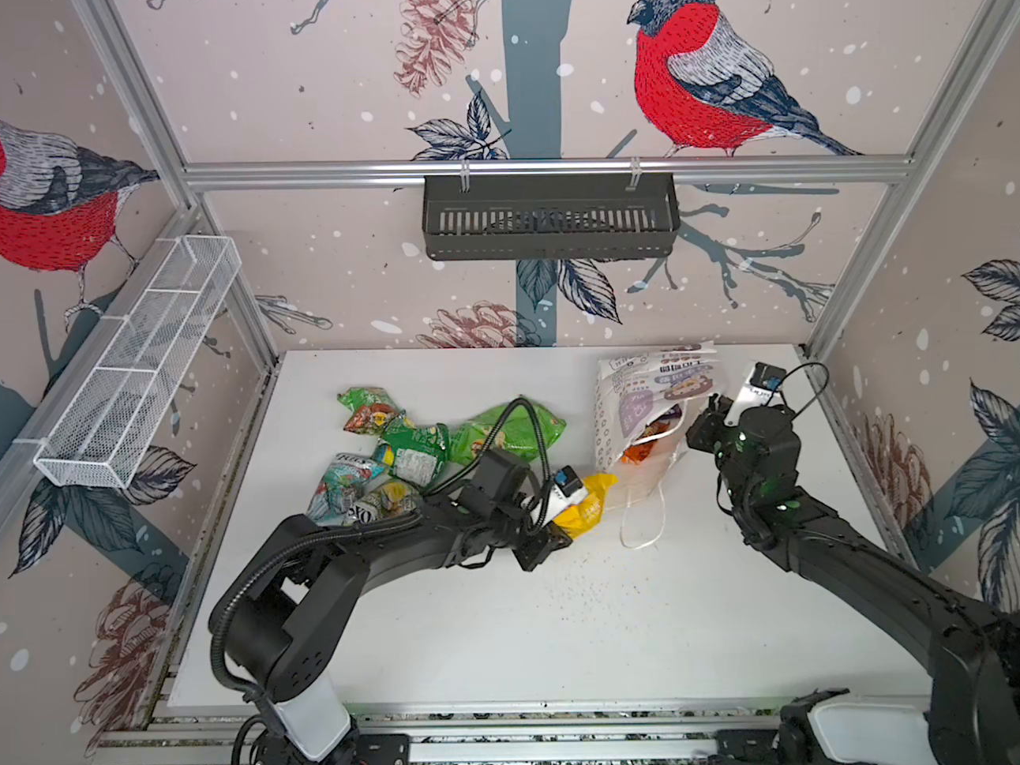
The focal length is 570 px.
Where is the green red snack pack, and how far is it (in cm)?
(371, 409), 105.6 cm
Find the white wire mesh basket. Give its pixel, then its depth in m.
(95, 444), 0.700 m
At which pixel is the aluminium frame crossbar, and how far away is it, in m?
(195, 174), 0.934 m
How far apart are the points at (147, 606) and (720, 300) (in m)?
1.158
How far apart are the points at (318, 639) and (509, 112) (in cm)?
79.9
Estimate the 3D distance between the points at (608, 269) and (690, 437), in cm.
47.0
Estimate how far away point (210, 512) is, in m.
1.043
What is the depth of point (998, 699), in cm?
41.5
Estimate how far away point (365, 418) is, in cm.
105.3
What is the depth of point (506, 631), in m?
0.861
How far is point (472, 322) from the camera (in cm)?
121.3
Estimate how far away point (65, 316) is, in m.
0.735
